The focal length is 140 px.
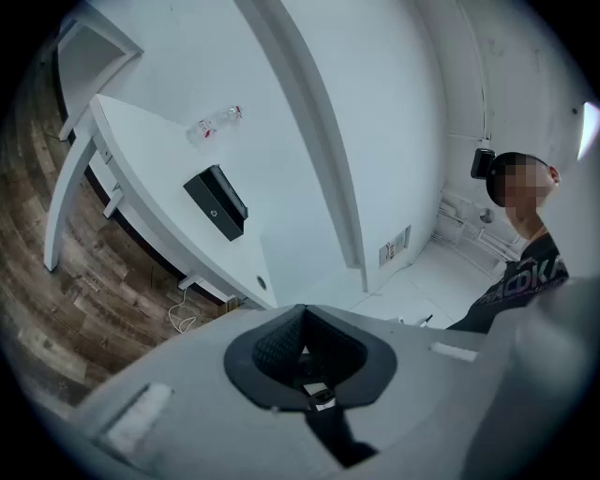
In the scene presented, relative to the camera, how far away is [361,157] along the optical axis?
2.618 feet

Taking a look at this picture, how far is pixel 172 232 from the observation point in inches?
9.22

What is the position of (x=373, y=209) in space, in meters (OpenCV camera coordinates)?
(0.595, -0.230, 1.081)

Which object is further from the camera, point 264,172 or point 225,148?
point 264,172

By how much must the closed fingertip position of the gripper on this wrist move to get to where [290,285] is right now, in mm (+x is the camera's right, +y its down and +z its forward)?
(-120, 435, 1281)

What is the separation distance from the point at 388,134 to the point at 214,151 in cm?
114.9

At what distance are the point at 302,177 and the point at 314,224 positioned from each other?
38.4 centimetres

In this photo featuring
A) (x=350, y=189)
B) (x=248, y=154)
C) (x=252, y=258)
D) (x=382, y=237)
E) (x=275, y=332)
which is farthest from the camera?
(x=382, y=237)

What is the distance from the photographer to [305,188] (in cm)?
93.3

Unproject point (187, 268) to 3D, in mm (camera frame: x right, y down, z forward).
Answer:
(-809, 223, 845)

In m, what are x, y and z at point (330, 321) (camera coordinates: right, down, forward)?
(0.018, 0.052, 0.079)

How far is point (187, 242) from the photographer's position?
0.26 meters

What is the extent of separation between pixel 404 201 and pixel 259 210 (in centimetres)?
138.8

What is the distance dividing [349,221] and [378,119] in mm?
839

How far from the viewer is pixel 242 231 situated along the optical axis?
491 millimetres

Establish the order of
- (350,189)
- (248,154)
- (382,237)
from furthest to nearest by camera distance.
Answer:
(382,237) → (350,189) → (248,154)

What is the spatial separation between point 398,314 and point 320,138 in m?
2.38

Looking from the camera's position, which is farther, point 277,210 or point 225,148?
point 277,210

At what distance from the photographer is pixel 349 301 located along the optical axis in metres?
1.97

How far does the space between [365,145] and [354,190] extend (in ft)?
1.00

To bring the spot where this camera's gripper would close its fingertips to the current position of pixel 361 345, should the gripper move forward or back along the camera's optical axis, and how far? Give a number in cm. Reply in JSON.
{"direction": "back", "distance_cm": 5.5}

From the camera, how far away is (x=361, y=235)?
1189 millimetres

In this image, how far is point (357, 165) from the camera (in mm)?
814

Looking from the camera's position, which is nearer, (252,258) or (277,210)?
(252,258)

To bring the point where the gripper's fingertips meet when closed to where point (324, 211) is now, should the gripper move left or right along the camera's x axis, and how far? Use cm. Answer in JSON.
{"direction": "right", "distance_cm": 17.7}

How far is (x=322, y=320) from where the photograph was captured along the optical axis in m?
0.08

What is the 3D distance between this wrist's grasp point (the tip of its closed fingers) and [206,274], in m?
0.34
